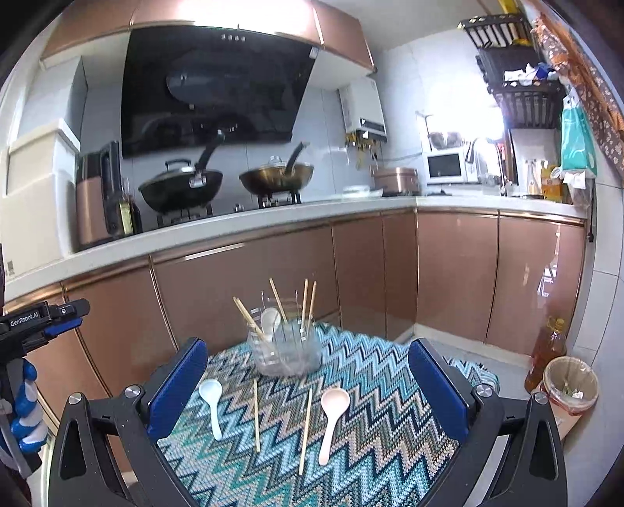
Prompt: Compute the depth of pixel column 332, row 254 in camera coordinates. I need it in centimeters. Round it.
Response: approximately 82 cm

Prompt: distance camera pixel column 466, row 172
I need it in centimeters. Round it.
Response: approximately 121 cm

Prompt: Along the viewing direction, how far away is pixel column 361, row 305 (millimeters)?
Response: approximately 955 mm

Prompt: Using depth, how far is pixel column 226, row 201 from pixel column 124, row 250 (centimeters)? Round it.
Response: approximately 76 cm

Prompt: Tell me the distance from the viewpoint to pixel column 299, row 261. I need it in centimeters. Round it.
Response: approximately 74 cm

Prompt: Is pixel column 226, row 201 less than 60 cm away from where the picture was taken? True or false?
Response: false

